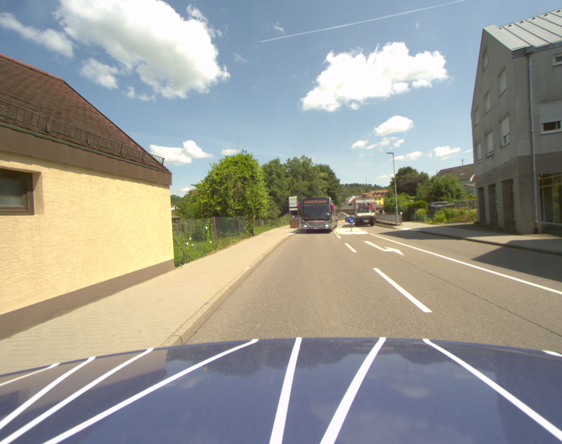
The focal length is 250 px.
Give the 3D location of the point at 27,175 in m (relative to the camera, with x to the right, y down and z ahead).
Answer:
(-3.39, -0.63, 3.59)

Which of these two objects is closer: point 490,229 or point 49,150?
point 49,150

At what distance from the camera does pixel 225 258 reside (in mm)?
9213

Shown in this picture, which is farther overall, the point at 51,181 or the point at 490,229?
the point at 490,229

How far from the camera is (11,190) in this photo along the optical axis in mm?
3549

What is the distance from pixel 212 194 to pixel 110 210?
39.6ft

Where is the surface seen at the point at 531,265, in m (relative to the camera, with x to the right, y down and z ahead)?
(7.19, 1.25, 6.60)

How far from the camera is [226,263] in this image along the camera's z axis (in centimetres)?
814

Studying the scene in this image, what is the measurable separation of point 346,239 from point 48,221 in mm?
14088

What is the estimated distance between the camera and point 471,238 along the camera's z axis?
12232 mm

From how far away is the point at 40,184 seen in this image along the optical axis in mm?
3748

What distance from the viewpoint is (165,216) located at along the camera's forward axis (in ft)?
22.0

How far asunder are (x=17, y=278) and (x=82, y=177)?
1.70m

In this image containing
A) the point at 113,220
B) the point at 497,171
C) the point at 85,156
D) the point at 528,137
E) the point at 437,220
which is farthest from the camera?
the point at 437,220

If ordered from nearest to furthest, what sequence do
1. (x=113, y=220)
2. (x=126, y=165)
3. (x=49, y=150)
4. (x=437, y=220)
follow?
(x=49, y=150) < (x=113, y=220) < (x=126, y=165) < (x=437, y=220)

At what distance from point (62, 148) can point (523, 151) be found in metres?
16.2

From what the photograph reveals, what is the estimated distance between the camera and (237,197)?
634 inches

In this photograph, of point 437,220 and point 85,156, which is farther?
point 437,220

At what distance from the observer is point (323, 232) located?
22.6m

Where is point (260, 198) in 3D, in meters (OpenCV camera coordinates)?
(-1.33, -1.61, 16.72)

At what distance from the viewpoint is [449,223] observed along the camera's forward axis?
21675mm

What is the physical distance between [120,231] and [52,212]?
1.31 m

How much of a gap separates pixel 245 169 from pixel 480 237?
14.4 meters
